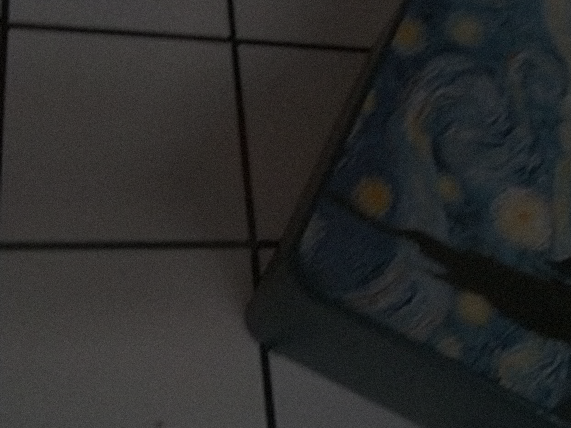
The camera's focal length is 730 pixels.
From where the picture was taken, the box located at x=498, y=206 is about 24.5 cm away.
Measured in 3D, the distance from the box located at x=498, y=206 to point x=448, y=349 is 5.5 cm.
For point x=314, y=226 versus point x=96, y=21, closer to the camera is point x=314, y=226.
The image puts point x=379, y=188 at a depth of 23.5 cm.
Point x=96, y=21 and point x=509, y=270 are 20.5 cm apart.
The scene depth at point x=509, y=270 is 23.7 cm.
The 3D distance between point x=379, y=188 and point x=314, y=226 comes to 2.7 cm.
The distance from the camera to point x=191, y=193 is 29.9 cm.
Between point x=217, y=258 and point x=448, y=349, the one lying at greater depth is point x=217, y=258.
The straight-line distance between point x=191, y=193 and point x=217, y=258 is 2.9 cm.
